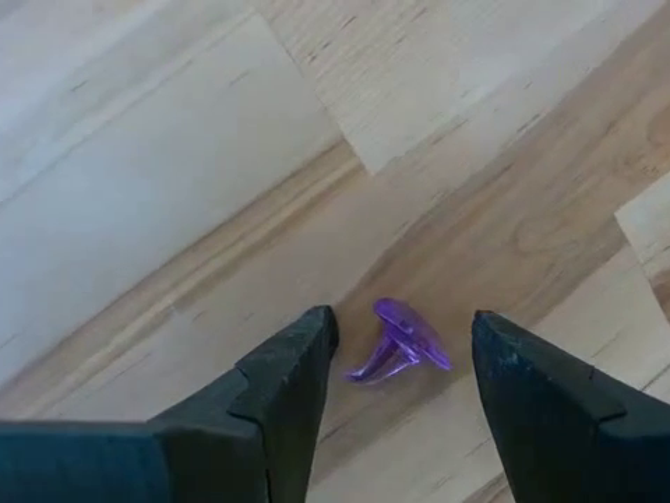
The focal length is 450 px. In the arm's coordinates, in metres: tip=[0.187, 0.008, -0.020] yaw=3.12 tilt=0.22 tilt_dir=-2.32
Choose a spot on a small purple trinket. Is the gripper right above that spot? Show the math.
Small purple trinket: at (411, 341)
Spot straight below the gripper: (404, 334)
Offset right in the image: about 0.001 m
Offset up in the image: about 0.000 m
Image right, in the arm's axes = (cos(yaw), sin(yaw)) = (cos(3.12), sin(3.12)) = (-1.000, 0.022)
Image up, in the arm's axes = (-sin(yaw), cos(yaw)) = (-0.022, -1.000)
Move = offset right * image right + offset up * image up = 0.001 * (-1.000, 0.022) + 0.000 * (-0.022, -1.000) = (-0.001, 0.000) m
Goal = tip + move = (0.187, 0.008) + (-0.001, 0.000) = (0.186, 0.008) m
Distance to move = sqrt((-0.001)^2 + 0.000^2) = 0.001 m
Lined up (within 0.02 m)? 0.001 < 0.02, so yes
